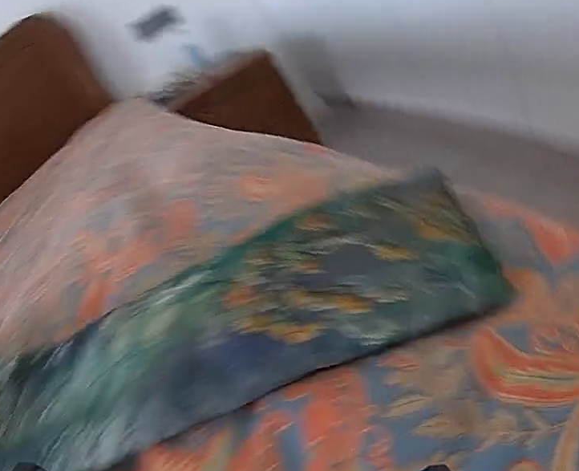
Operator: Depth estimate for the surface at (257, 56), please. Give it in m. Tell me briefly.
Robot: Somewhere near 1.745 meters.
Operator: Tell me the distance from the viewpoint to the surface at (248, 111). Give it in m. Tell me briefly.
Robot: Somewhere near 1.749 meters.
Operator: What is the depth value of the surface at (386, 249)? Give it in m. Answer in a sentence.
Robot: It's roughly 0.289 meters from the lens.
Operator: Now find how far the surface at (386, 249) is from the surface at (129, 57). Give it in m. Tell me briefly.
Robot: Estimated: 1.916 meters.
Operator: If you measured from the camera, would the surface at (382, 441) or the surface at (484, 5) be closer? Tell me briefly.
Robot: Looks like the surface at (382, 441).
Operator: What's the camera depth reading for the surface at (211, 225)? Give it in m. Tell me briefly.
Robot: Approximately 0.455 meters.
